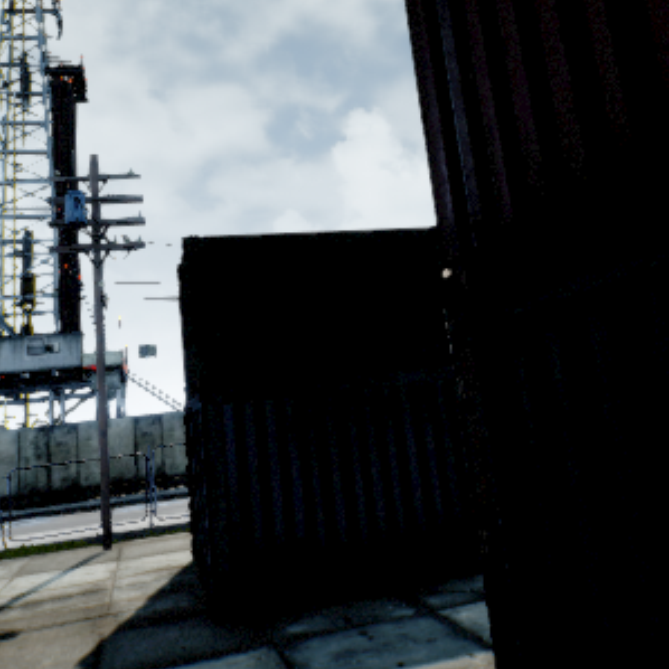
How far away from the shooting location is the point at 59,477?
33104mm

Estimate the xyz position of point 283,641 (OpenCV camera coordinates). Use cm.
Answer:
(-59, 353, 891)

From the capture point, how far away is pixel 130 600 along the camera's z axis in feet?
39.4

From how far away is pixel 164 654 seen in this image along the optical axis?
29.4 feet

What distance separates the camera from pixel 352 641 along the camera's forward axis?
338 inches

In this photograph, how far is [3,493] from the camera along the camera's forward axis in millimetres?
32491

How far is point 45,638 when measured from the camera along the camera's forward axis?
10333mm

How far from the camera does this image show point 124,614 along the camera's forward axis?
11.2 metres

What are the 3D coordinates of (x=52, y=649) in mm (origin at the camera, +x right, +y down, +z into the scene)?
(-3577, 3938, 9748)

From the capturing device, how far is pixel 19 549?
63.6 ft

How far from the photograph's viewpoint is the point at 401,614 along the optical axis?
9.40 meters

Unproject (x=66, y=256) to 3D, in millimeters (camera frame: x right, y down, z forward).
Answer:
(-15955, -4831, 42662)
